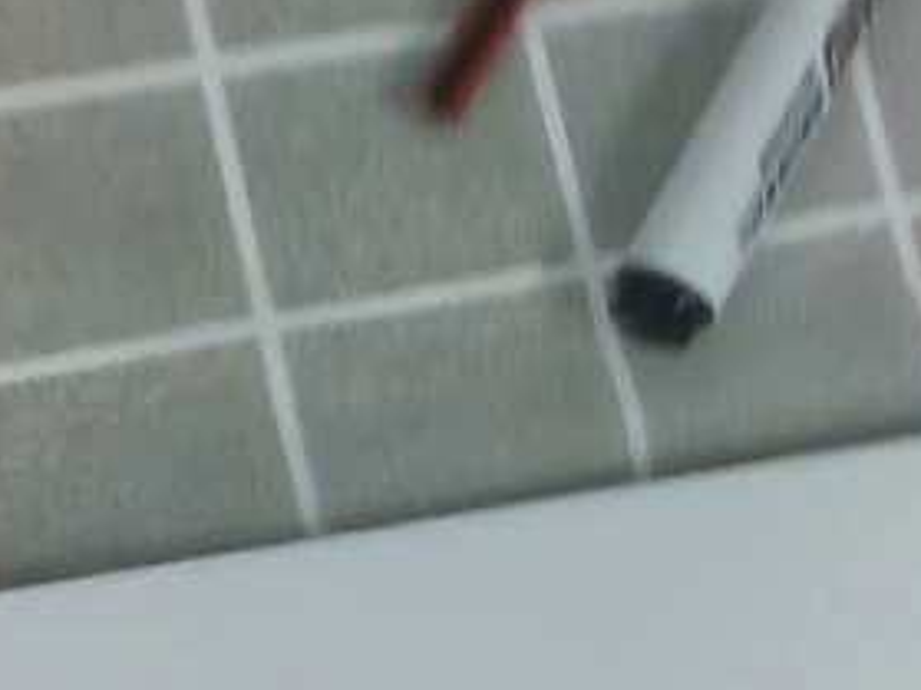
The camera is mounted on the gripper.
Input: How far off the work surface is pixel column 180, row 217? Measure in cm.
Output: 0.0
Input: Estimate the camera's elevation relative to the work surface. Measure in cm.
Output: 27.0
